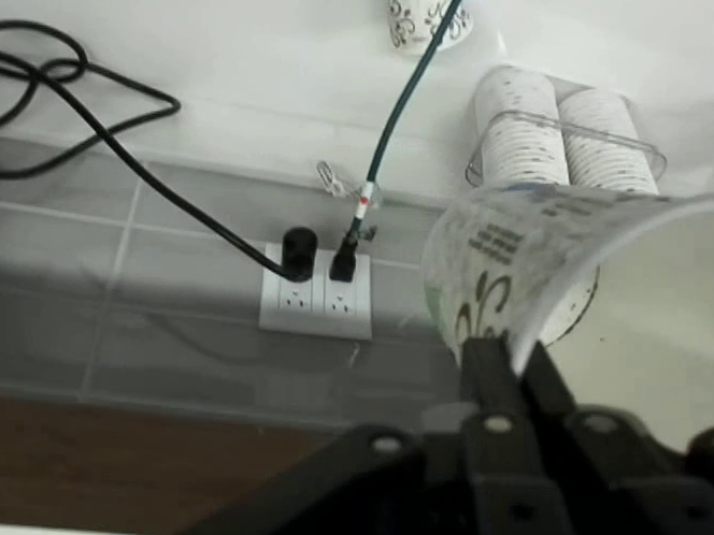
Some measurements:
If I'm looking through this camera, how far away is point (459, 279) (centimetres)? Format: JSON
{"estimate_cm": 20.3}
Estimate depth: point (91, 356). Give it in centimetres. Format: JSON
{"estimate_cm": 71.7}
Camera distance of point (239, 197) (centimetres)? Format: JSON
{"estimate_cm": 87.3}
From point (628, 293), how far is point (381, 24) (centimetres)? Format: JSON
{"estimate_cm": 69.0}
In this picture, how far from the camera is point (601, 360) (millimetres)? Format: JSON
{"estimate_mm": 251}
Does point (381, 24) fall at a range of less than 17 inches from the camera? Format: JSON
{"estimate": false}
